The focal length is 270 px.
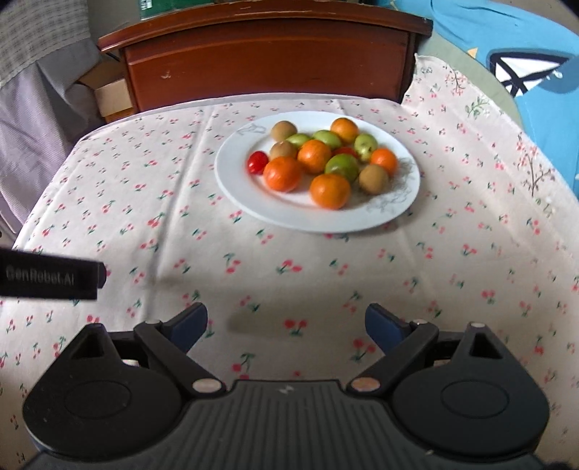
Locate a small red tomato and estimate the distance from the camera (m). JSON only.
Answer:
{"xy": [257, 162], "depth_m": 0.246}

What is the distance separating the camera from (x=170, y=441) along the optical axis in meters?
0.04

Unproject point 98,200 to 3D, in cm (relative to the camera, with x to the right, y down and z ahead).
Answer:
(-21.1, -4.8, 24.9)

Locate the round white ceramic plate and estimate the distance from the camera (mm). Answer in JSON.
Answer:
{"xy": [290, 213], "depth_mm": 213}

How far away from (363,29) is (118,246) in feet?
1.36

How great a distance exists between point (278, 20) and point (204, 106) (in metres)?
0.18

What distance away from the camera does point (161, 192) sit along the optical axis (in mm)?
251

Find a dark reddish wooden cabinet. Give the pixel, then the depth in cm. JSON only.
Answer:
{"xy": [268, 68], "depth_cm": 33.8}

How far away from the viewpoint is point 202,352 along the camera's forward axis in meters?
0.15

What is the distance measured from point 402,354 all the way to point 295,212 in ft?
0.52

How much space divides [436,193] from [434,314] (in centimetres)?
14.2

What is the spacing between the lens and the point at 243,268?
0.19m

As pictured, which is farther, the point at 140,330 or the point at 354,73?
the point at 354,73

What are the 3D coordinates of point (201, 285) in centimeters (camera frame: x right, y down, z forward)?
(-6.0, 3.0, 18.3)

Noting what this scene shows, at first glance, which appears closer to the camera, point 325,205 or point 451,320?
point 451,320

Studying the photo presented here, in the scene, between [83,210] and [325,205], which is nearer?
[325,205]

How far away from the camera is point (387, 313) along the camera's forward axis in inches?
4.39

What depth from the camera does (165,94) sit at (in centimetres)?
34.4

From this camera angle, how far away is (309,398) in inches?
2.05

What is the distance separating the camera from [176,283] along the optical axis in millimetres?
184
